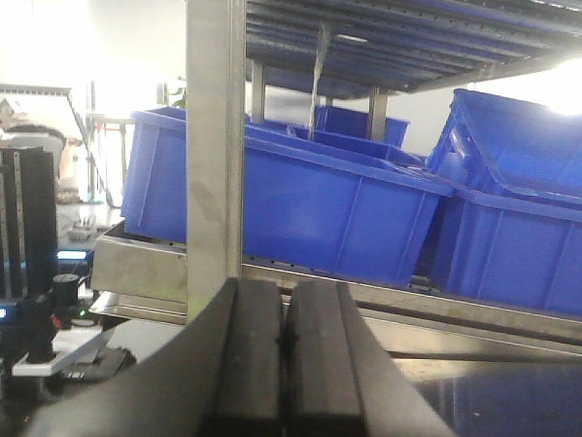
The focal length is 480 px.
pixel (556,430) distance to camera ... 0.480 meters
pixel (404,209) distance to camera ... 0.687 meters
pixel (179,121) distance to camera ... 0.581 meters
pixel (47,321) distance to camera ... 1.051 meters
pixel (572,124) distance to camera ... 0.900 meters
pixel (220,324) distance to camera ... 0.093 meters
